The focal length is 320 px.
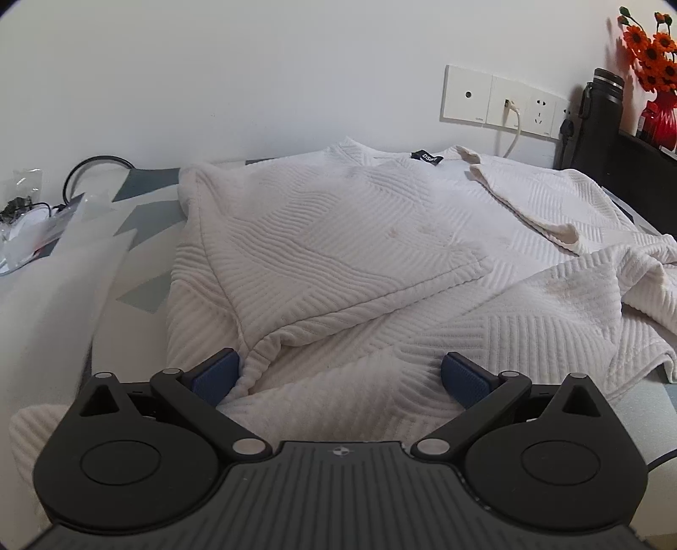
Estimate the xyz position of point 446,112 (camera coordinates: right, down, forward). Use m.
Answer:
(0.170, -0.270, 0.432)

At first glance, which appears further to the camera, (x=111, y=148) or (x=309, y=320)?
(x=111, y=148)

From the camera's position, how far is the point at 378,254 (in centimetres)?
22.8

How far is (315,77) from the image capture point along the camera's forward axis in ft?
1.227

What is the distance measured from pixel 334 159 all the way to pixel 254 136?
13.5 centimetres

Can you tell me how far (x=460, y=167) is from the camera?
39.5 centimetres

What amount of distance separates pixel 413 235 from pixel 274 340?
15.2cm

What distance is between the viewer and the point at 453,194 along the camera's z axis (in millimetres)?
331

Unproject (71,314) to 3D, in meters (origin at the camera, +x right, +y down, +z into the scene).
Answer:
(-0.211, 0.025, 0.181)

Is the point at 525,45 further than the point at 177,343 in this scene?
Yes

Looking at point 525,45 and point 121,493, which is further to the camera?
point 525,45

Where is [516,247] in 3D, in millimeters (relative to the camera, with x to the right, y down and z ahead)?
(163, -32, 257)

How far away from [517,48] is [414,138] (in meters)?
0.275

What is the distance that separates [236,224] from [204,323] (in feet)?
0.368

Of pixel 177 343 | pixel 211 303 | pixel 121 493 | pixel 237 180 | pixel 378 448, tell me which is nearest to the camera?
pixel 121 493

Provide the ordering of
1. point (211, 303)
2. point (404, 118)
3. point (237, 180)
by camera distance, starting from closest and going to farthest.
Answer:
point (211, 303)
point (237, 180)
point (404, 118)

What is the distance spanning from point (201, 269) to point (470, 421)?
18.1 centimetres

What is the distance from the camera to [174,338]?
0.153 m

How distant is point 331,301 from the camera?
0.600ft

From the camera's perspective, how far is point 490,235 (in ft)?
0.875

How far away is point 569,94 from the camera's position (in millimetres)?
426

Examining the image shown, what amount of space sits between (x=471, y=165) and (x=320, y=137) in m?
0.220

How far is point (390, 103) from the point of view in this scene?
1.363 ft
